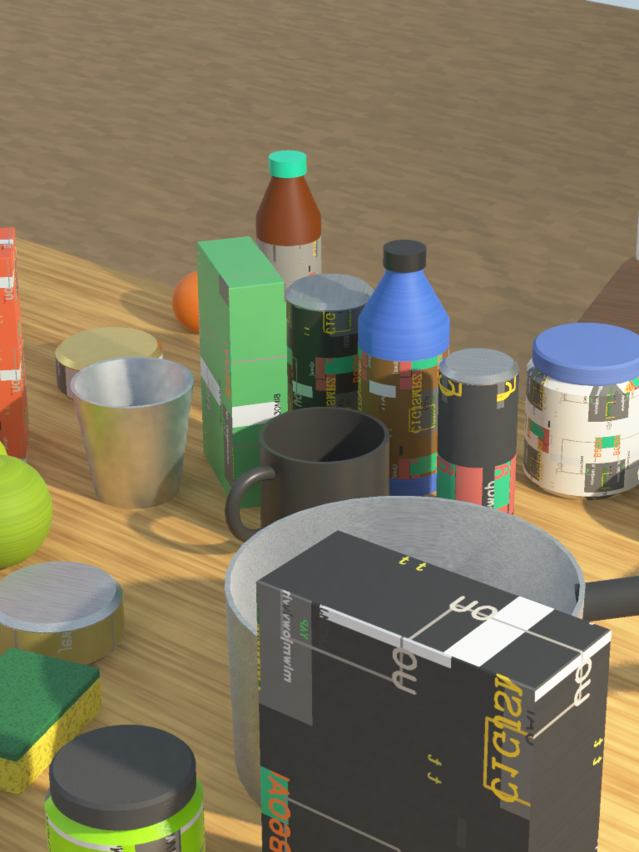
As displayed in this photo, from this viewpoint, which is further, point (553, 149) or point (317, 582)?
point (553, 149)

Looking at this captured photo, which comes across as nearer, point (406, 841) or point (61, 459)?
point (406, 841)

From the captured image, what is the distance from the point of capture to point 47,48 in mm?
5984

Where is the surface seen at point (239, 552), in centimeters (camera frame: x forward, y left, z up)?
(119.8, 4.6, -7.2)

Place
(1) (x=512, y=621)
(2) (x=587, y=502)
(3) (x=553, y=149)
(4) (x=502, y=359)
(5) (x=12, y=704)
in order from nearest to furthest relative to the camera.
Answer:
(1) (x=512, y=621), (5) (x=12, y=704), (4) (x=502, y=359), (2) (x=587, y=502), (3) (x=553, y=149)

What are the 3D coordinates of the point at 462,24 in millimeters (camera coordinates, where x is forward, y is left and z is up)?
(6189, -420, 1181)

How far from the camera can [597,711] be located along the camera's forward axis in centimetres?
95.8

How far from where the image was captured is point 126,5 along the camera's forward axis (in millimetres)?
6414

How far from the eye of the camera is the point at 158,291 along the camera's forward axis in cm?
185.8

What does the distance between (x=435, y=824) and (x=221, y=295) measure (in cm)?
55.5

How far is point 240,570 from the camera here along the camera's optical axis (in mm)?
1199

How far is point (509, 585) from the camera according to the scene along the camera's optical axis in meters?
1.25

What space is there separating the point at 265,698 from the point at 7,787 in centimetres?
23.5

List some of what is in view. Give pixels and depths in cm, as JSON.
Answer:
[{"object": "bottle", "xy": [403, 365], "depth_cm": 145.8}, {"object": "can", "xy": [61, 611], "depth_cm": 129.5}]

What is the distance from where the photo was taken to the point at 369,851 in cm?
100.6

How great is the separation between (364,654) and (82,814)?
0.526 feet

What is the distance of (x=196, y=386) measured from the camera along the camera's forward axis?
5.502 feet

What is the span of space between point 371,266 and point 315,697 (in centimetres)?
348.7
